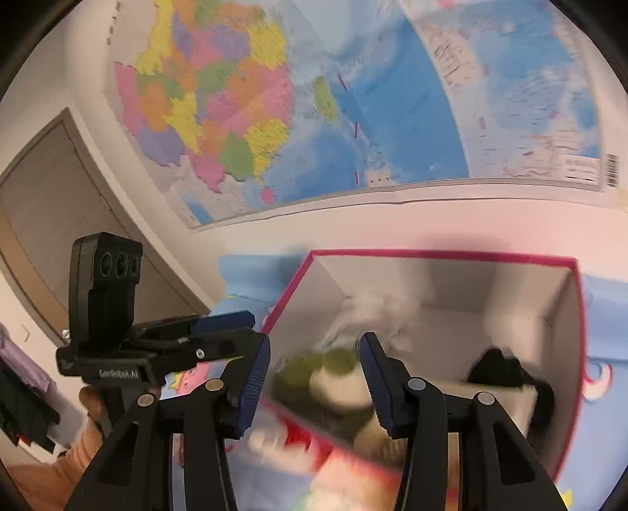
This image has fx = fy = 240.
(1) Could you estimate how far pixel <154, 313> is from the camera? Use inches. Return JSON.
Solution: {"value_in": 47.7}
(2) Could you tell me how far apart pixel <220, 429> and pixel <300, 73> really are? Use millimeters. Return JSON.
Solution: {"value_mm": 256}
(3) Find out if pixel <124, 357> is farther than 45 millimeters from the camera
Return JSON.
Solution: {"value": true}
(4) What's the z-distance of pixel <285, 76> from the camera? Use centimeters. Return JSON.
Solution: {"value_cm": 17.2}
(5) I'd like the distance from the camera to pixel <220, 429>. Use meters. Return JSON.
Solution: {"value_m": 0.058}
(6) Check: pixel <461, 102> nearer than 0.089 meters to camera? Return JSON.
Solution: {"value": false}
